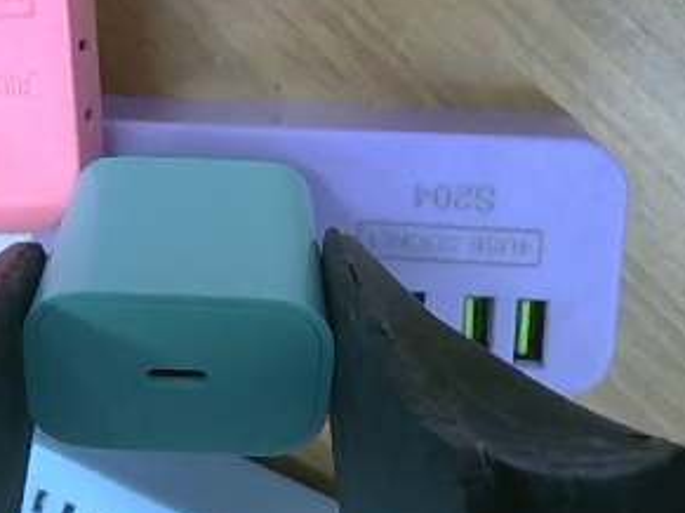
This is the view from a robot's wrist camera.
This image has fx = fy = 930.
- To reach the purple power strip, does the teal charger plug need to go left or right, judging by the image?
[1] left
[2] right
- 2
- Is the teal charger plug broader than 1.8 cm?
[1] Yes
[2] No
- 1
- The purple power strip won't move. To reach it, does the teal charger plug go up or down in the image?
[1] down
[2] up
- 2
